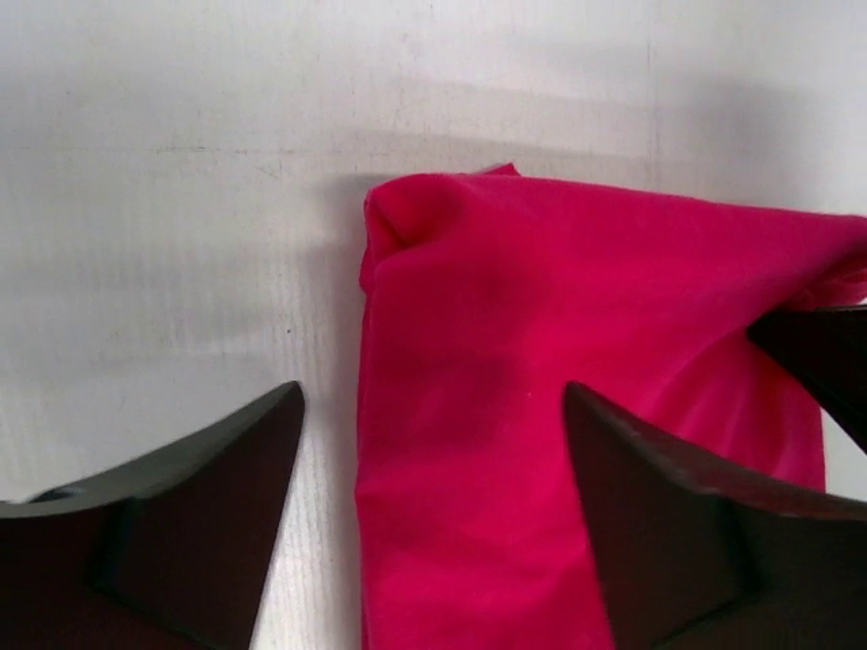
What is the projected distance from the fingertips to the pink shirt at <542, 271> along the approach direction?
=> 3.2cm
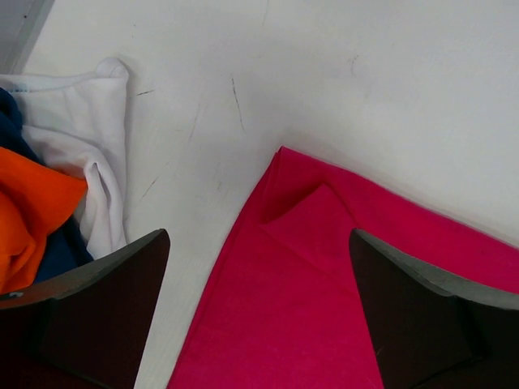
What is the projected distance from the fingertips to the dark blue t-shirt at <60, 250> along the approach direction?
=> 3.1cm
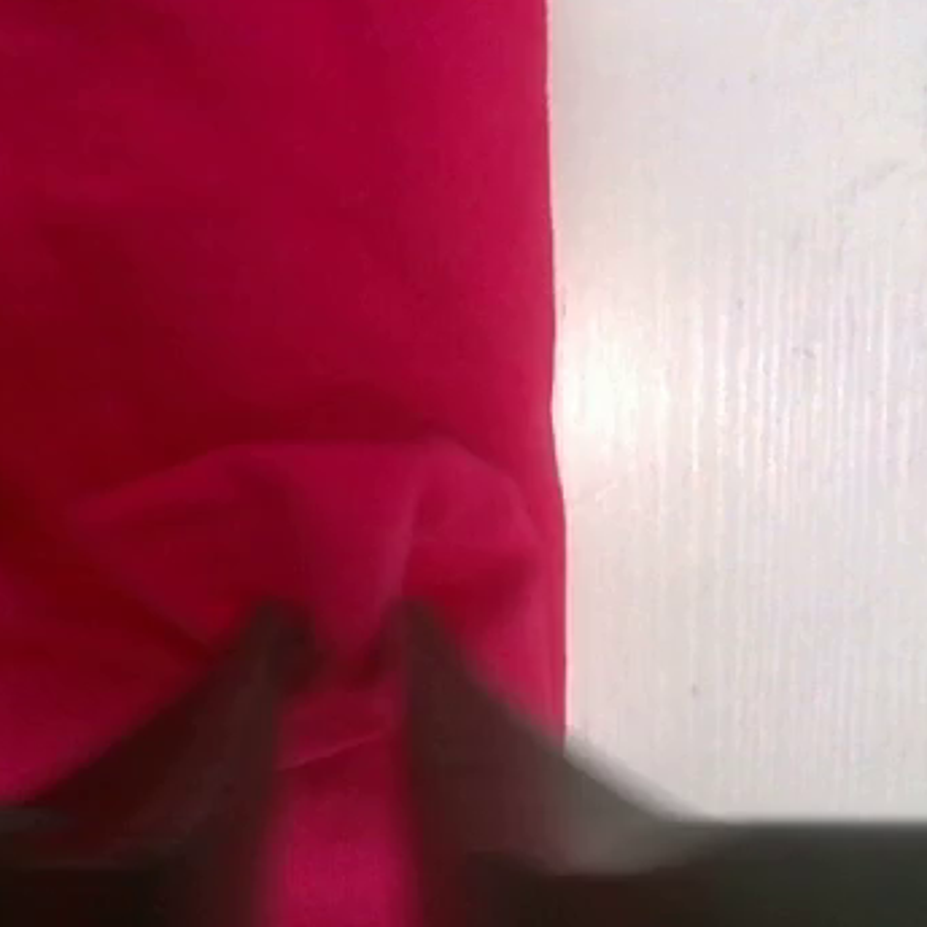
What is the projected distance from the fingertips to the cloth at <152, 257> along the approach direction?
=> 5.1cm
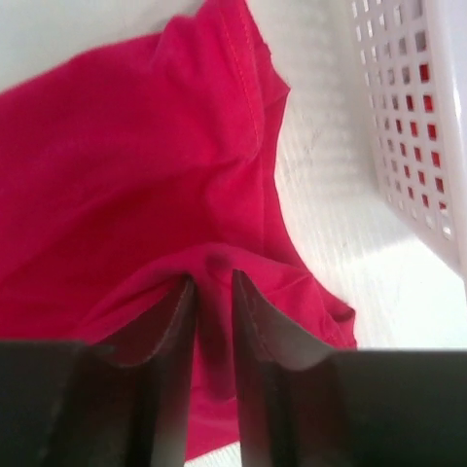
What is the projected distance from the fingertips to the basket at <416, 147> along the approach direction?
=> 4.6cm
